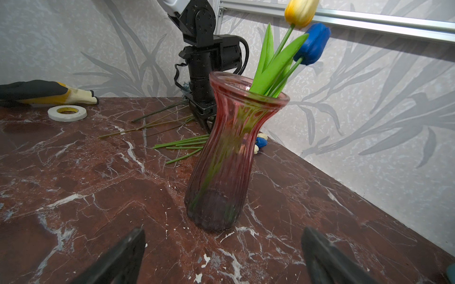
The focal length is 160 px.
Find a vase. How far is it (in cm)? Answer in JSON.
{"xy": [215, 195], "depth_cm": 23.0}
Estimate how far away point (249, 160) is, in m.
0.22
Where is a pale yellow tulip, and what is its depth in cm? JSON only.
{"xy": [301, 9], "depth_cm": 18.2}
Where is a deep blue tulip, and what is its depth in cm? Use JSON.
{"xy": [261, 142], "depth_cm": 53.0}
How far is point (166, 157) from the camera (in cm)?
38.2
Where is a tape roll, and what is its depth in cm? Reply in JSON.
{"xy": [67, 113], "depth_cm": 41.8}
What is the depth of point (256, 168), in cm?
44.1
